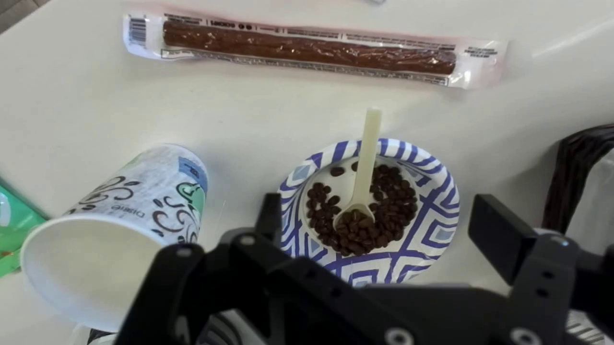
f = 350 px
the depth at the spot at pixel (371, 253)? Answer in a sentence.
From where the picture was taken, the spot at pixel (371, 253) is about 32.2 cm away.
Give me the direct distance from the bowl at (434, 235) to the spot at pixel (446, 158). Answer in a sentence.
The distance of the bowl at (434, 235) from the spot at pixel (446, 158) is about 6.4 cm.
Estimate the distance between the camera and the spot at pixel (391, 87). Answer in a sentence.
The distance from the camera to the spot at pixel (391, 87) is 26.0 cm.
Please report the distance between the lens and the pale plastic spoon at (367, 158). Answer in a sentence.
Measured from the camera, the pale plastic spoon at (367, 158) is 24.3 cm away.
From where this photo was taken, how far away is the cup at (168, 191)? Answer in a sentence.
The cup at (168, 191) has a depth from the camera of 22.0 cm.
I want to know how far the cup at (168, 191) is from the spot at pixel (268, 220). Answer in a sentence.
The spot at pixel (268, 220) lies at a distance from the cup at (168, 191) of about 11.5 cm.
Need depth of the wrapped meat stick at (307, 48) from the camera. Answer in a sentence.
Relative to the camera, the wrapped meat stick at (307, 48) sits at a depth of 23.3 cm.
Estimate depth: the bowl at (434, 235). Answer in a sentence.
In camera coordinates, the bowl at (434, 235) has a depth of 29.0 cm.
